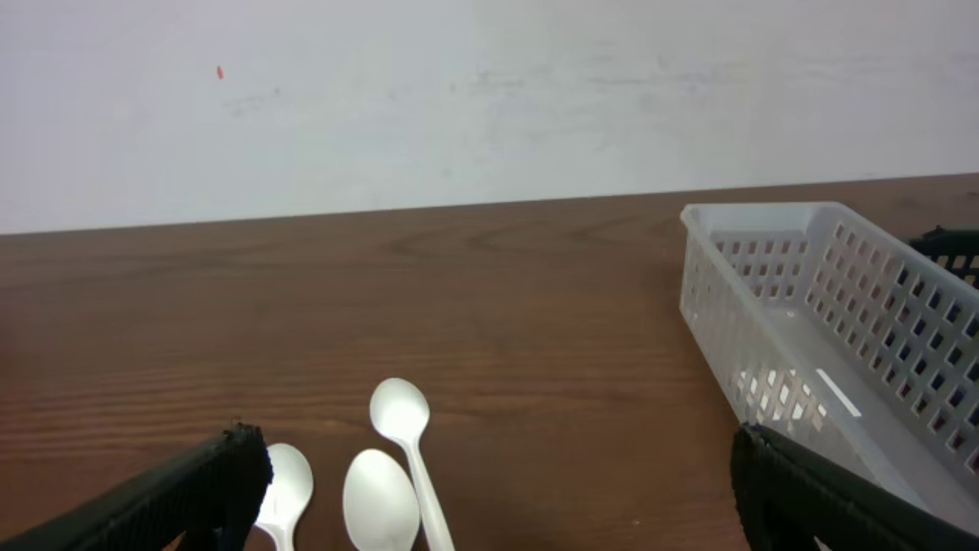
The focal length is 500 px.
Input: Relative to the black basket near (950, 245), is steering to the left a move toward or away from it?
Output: away from
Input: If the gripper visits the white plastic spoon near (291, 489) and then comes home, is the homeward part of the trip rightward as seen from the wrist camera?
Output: yes
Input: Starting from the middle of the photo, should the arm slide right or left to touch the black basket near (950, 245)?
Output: right
